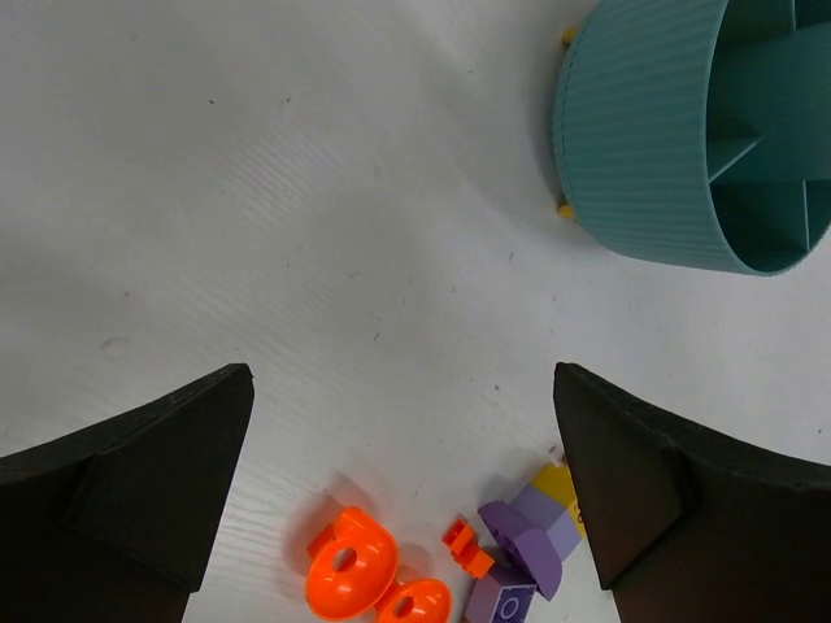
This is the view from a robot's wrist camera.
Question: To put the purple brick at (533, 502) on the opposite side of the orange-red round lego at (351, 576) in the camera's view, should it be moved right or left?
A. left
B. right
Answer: A

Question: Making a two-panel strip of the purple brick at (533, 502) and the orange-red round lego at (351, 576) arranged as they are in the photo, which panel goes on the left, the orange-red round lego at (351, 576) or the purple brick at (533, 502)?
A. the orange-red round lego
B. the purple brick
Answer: A

